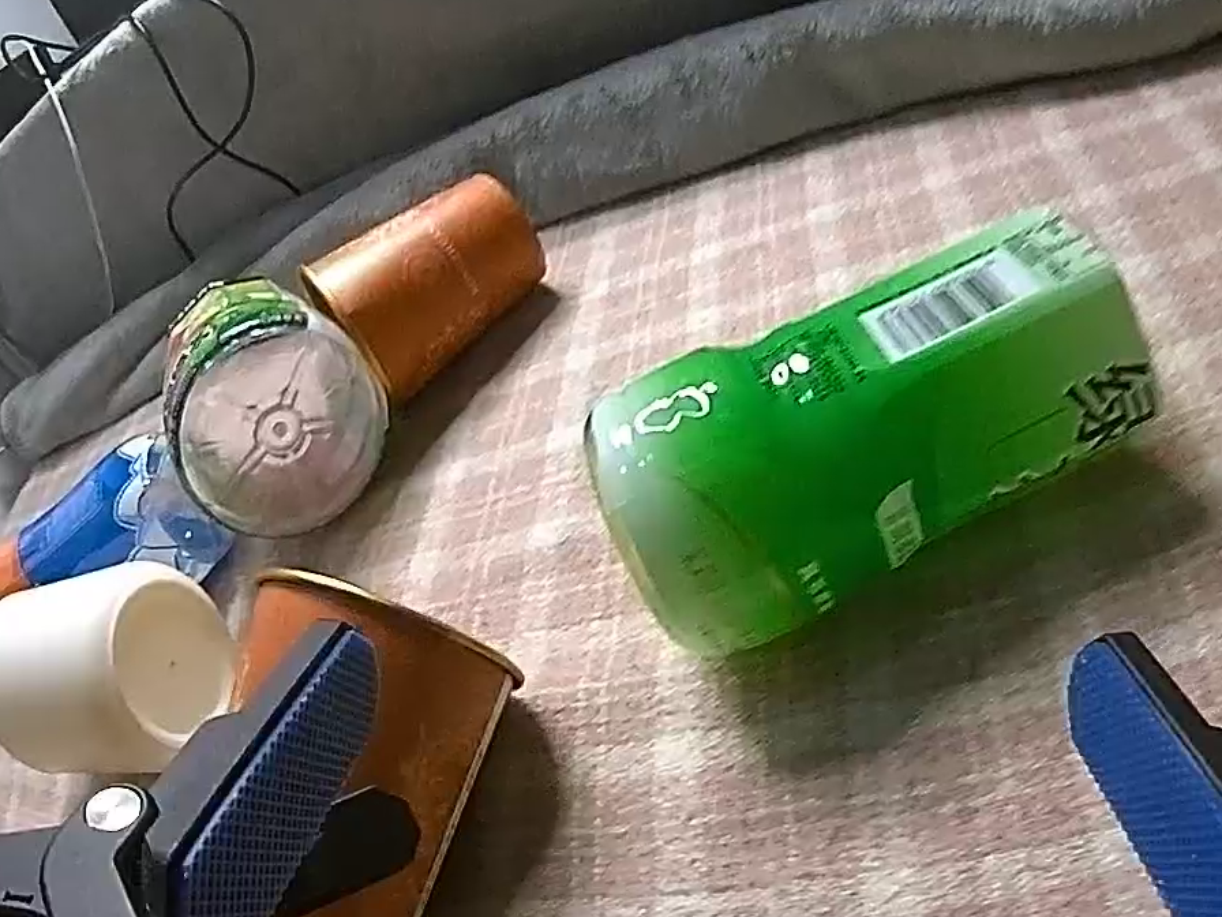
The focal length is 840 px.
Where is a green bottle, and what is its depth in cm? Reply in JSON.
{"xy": [761, 478], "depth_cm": 15.2}
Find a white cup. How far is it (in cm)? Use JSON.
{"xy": [101, 669], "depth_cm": 18.4}
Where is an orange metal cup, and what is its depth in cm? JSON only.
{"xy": [435, 274], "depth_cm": 28.7}
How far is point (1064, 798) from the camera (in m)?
0.137
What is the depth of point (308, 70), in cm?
35.1
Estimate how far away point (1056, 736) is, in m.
0.146
